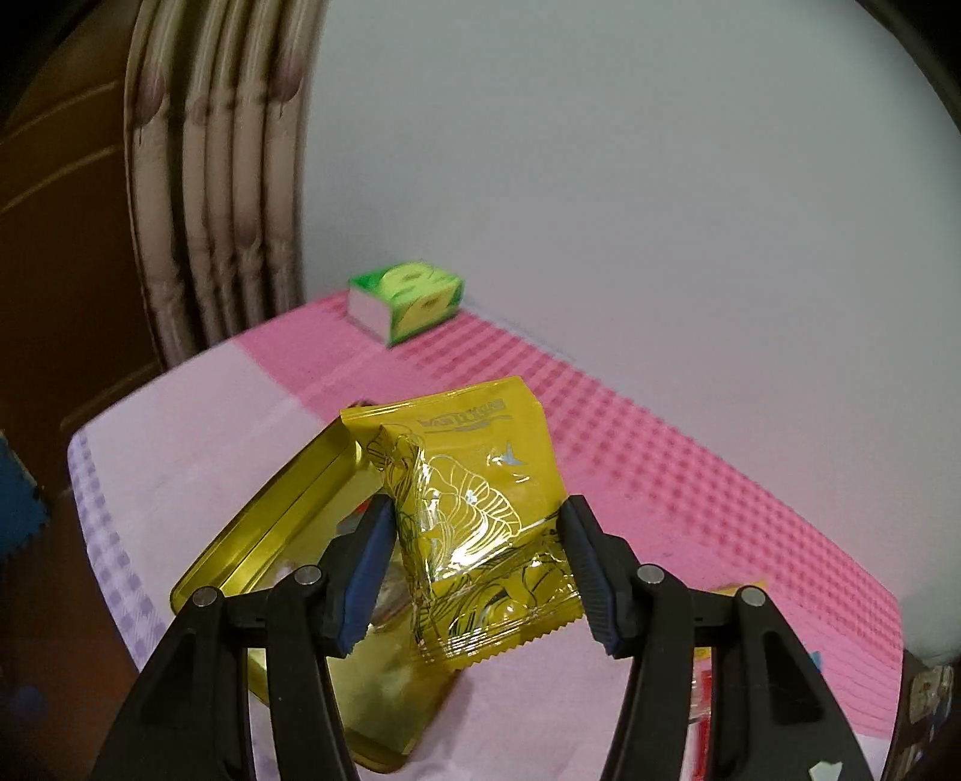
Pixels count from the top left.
Q: Name the wider object in real life: the yellow packet at (465, 459) or the green box at (405, 299).
A: the green box
Q: The yellow packet at (465, 459) is the goal; which way does the green box at (405, 299) move relative to the camera: farther or closer?
A: closer
Q: Should the green box at (405, 299) go down or up in the frame in order to reach the yellow packet at (465, 459)?
A: down
